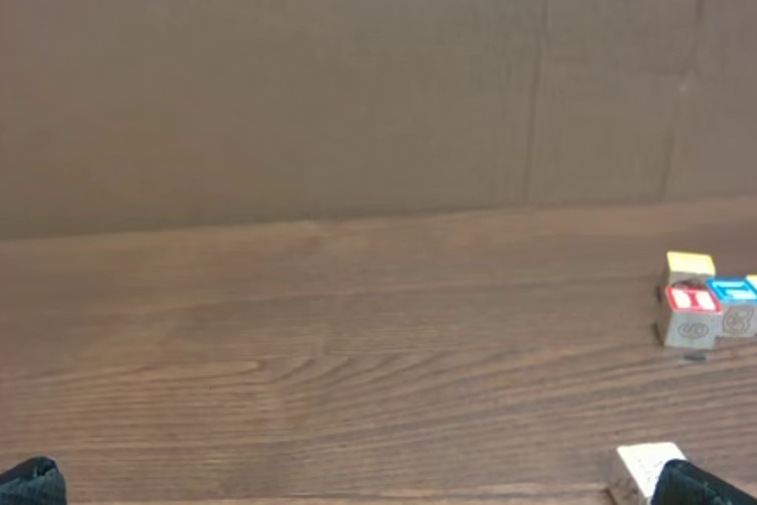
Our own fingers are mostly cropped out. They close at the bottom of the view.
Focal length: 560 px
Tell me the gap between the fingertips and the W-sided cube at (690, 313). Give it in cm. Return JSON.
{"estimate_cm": 35.7}

